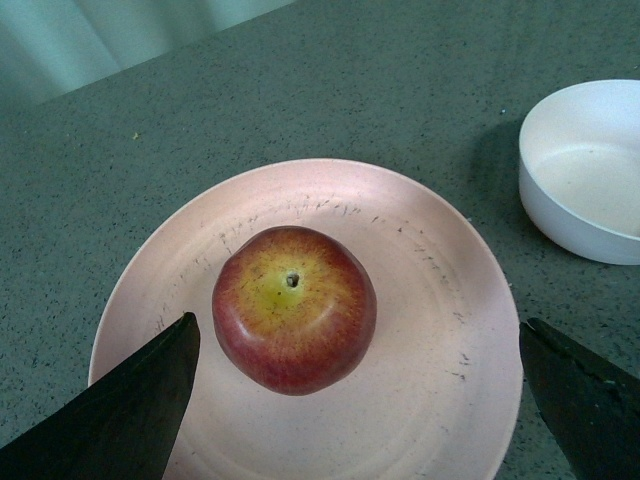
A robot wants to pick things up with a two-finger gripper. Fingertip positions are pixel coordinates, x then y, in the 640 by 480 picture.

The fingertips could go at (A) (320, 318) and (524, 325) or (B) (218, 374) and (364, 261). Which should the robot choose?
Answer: B

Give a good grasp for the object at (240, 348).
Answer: [[207, 359], [383, 277]]

